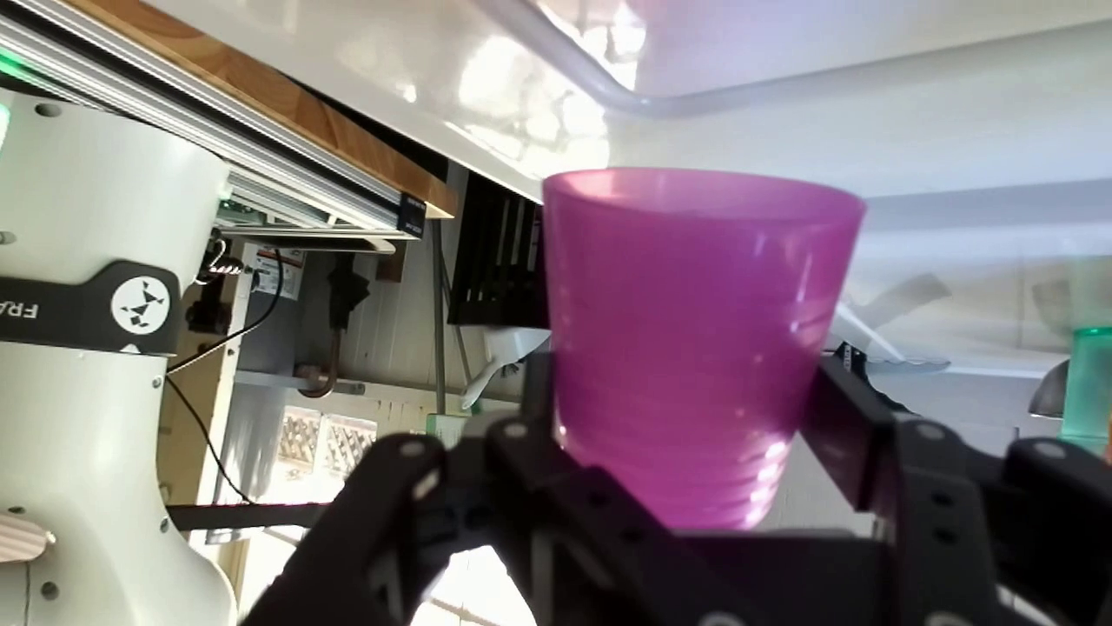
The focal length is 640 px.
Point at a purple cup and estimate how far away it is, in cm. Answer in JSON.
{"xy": [704, 278], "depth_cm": 12.6}
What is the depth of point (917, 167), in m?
0.206
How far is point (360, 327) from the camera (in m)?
2.055
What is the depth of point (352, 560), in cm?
8.7
